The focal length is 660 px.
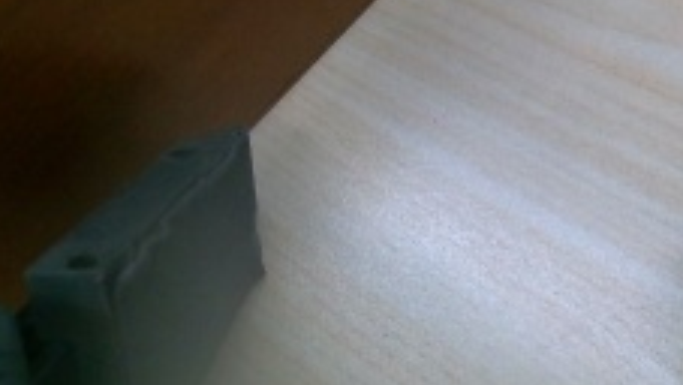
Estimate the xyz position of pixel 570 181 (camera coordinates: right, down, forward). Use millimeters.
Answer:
(39, -2, 107)

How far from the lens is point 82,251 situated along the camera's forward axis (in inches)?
2.61

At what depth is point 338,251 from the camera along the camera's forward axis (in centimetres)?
10.9

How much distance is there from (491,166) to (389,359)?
0.04 meters

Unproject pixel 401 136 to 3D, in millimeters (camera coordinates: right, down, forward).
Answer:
(11, -10, 115)

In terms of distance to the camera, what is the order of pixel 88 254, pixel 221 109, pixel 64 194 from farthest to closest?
pixel 221 109
pixel 64 194
pixel 88 254

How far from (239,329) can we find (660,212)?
2.75 inches

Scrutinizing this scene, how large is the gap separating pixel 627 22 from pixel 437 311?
2.62 inches

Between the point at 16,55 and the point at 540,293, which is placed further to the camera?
the point at 540,293

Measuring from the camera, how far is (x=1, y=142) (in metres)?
0.08

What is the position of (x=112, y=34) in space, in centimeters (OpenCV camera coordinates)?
(-2.8, -2.0, 8.7)

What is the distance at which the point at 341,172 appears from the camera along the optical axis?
0.12m

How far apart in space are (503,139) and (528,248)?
20 millimetres

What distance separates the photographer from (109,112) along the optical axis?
0.09 metres

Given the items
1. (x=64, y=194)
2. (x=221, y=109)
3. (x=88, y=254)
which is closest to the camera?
(x=88, y=254)

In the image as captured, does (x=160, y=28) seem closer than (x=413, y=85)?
Yes

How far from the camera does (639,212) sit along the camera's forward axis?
0.10 metres

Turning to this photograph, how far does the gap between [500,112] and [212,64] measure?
0.05m

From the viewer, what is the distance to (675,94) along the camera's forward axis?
0.11m

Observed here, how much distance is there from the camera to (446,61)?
0.12 meters

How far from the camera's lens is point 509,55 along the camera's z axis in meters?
0.12

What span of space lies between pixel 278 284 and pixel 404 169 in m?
0.03
